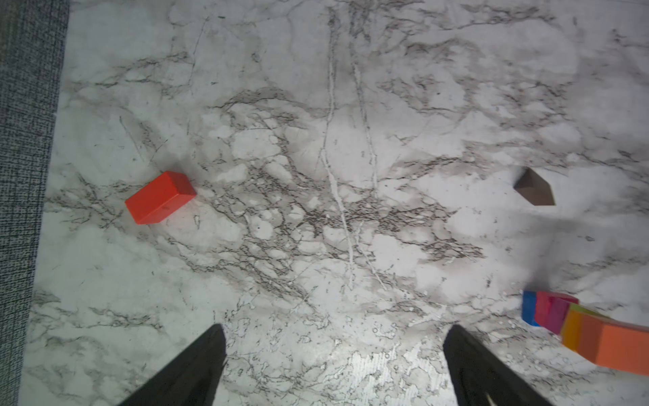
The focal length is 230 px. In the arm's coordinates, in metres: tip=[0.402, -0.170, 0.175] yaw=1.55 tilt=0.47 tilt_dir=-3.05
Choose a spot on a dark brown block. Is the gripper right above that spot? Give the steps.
Dark brown block: pixel (535, 189)
Spot straight below the gripper: (339, 255)
Gap right in the picture ≈ 0.197 m
Gap up in the picture ≈ 0.069 m
Picture right, in the arm's axes = (cos(yaw), sin(yaw)) = (cos(1.55), sin(1.55)) = (0.021, 1.000)
Picture up, in the arm's axes = (-sin(yaw), cos(yaw)) = (-1.000, 0.021)
Move = gap right · picture right + gap up · picture up = 0.197 · (0.021, 1.000) + 0.069 · (-1.000, 0.021) = (-0.065, 0.198) m
Goal = tip + move = (0.402, -0.170) + (-0.065, 0.198) = (0.337, 0.028) m
Distance to move = √((-0.065)² + 0.198²) = 0.208 m
Lined up (within 0.02 m)? 0.208 ≥ 0.02, so no
